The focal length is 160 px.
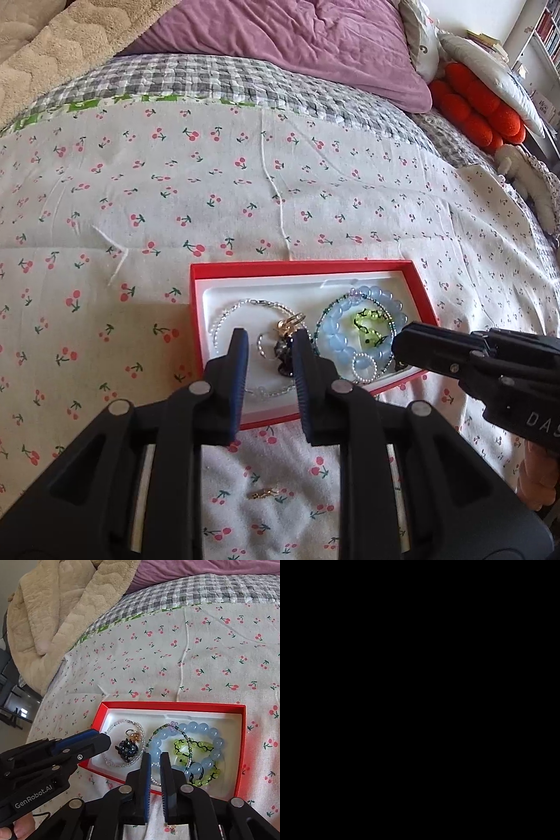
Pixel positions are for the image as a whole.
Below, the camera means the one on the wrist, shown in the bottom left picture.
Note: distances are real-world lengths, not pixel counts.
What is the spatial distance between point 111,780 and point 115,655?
263 mm

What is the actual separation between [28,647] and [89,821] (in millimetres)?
891

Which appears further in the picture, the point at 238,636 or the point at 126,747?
the point at 238,636

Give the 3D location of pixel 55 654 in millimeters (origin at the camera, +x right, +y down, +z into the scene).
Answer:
(-305, -170, 518)

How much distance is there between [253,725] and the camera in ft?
0.506

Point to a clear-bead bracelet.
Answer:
(113, 727)

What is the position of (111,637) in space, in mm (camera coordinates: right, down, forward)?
(-70, -151, 370)

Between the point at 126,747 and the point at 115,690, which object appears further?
the point at 115,690

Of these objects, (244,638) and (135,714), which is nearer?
(135,714)

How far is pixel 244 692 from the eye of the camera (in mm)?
174

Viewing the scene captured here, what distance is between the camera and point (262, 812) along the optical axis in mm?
98

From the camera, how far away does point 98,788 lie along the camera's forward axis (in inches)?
8.18

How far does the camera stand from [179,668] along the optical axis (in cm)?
23.9

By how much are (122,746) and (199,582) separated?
0.408 meters

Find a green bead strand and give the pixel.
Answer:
[181, 744]

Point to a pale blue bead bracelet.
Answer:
(196,728)

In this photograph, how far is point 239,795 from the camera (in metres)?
0.124

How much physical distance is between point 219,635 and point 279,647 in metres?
0.110

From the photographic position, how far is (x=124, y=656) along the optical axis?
33.6cm

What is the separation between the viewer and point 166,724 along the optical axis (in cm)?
16.3
